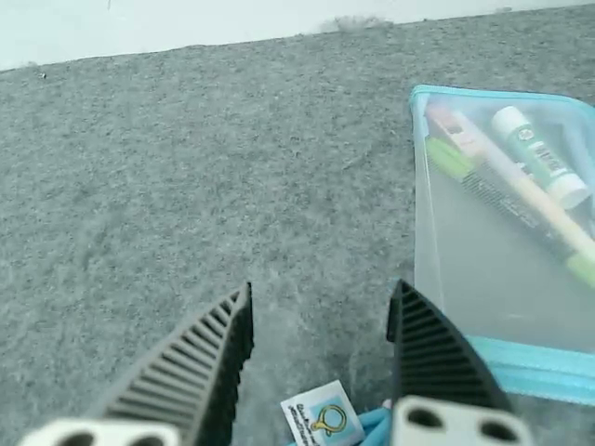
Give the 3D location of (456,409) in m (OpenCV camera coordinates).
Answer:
(0.028, 0.033, 0.074)

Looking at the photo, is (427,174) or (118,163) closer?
(427,174)

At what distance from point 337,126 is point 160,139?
142mm

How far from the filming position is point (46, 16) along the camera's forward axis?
1.345ft

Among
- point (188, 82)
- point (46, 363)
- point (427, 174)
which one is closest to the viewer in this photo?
point (46, 363)

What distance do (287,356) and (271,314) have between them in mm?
25

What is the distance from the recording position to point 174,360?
93mm

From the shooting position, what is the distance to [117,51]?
43.2 centimetres

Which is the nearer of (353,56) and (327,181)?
(327,181)

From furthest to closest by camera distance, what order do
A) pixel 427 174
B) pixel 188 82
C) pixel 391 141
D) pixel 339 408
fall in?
1. pixel 188 82
2. pixel 391 141
3. pixel 427 174
4. pixel 339 408

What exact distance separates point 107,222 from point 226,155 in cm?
9.6

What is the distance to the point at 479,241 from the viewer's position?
0.760 ft

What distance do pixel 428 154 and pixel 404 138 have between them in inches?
1.14

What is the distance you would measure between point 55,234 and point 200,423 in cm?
25.5

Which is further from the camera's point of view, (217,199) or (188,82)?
(188,82)

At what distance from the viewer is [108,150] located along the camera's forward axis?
335 millimetres

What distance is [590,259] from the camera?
0.722 ft

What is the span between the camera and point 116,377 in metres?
0.218

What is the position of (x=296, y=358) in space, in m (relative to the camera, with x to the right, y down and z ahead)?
(0.000, 0.069, 0.215)

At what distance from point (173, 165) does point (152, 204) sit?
3.9 centimetres

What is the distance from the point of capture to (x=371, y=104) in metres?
0.342

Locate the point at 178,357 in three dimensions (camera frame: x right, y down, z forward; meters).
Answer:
(-0.026, 0.030, 0.094)

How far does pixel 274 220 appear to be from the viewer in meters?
0.273
